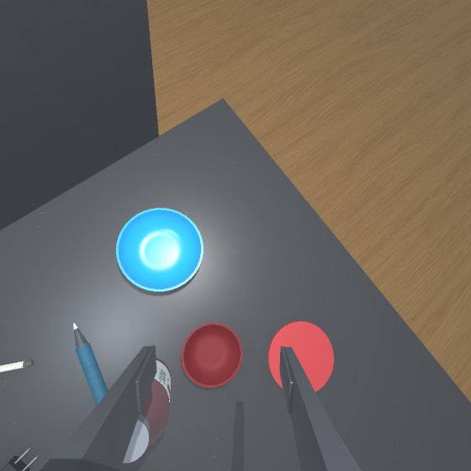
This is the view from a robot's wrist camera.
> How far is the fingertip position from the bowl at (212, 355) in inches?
10.1
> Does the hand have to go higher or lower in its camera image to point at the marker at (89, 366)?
down
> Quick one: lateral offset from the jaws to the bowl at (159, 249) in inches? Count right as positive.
-3.9
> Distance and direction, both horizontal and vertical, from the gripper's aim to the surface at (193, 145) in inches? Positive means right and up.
[-2.3, 5.9]
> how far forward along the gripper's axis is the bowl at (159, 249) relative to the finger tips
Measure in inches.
10.2
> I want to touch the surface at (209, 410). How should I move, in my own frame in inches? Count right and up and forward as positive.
[-1.0, -8.1, 7.4]
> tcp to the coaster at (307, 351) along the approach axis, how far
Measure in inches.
9.5
